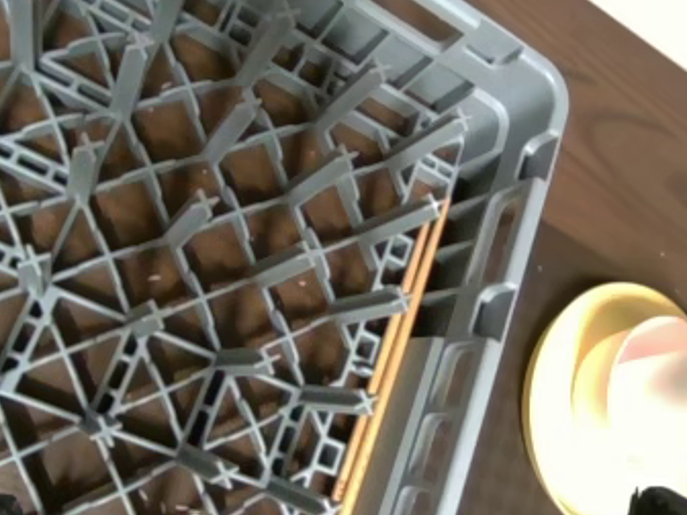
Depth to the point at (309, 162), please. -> In this image, the depth of the point at (309, 162) is roughly 416 millimetres.
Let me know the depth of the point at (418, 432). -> The z-distance from the camera to the point at (418, 432) is 353 millimetres.
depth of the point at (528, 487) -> The scene depth at the point at (528, 487) is 445 millimetres.
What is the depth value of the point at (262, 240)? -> The distance from the camera to the point at (262, 240) is 392 millimetres.
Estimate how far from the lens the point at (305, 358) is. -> The depth of the point at (305, 358) is 389 millimetres.
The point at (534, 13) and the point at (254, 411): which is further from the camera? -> Between the point at (534, 13) and the point at (254, 411), the more distant from the lens is the point at (534, 13).
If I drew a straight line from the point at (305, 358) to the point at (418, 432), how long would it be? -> The real-world distance between the point at (305, 358) and the point at (418, 432) is approximately 80 millimetres.
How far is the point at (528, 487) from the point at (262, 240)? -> The estimated distance from the point at (262, 240) to the point at (528, 487) is 245 millimetres.
